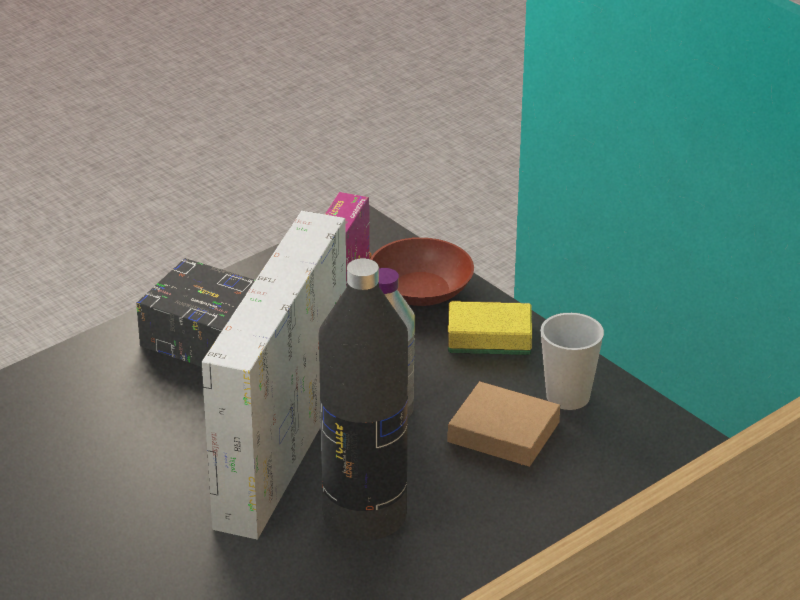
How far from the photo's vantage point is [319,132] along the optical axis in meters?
4.402

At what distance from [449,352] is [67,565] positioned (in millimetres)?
535

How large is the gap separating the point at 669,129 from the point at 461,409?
20.79 inches

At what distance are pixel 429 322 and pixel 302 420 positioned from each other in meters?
0.291

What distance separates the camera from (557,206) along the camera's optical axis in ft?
9.386

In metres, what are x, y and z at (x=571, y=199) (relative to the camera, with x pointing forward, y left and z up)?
(2.831, -0.230, 0.135)

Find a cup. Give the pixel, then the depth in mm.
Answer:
(570, 358), 2304 mm

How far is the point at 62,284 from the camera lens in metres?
3.948

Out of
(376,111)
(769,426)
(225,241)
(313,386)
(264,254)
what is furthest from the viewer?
(376,111)

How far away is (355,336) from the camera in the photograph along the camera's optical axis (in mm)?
2041

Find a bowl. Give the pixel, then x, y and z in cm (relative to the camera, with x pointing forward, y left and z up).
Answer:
(426, 268), at (257.1, -3.2, 3.8)

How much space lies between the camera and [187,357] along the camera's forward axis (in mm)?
2421

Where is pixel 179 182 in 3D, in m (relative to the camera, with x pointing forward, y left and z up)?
(4.241, 0.442, 0.236)

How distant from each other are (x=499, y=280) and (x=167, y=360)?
5.264 ft

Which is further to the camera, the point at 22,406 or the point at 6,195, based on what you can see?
the point at 6,195

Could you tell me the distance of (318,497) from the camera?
223.3cm

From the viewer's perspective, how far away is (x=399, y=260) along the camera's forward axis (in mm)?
2569

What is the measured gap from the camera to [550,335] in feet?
7.713

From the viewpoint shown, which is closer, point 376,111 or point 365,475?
point 365,475
